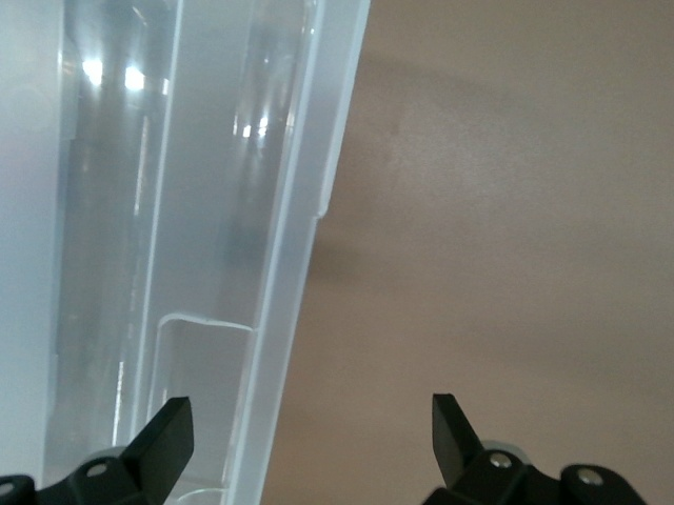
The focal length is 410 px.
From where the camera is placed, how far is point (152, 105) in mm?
290

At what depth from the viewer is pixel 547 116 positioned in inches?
11.77

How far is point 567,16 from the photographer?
0.28 meters

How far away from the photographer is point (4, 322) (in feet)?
1.00

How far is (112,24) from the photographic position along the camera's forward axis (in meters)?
0.28

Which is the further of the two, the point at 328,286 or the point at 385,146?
the point at 328,286

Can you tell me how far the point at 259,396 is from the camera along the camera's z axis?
17.9 cm

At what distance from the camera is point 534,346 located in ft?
1.14

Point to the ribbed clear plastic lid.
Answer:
(263, 316)

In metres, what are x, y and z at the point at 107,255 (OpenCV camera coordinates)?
(-0.182, 0.001, 0.317)

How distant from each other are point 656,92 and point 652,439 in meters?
0.30

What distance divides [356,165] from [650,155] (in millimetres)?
222

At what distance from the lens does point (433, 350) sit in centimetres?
34.8

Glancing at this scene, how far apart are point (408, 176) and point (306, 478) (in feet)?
0.96

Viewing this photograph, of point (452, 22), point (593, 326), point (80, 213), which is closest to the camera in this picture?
point (452, 22)

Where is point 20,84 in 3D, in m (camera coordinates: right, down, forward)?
(-0.213, -0.113, 0.269)

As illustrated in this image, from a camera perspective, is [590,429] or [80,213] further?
[590,429]

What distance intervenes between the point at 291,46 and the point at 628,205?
0.921 feet
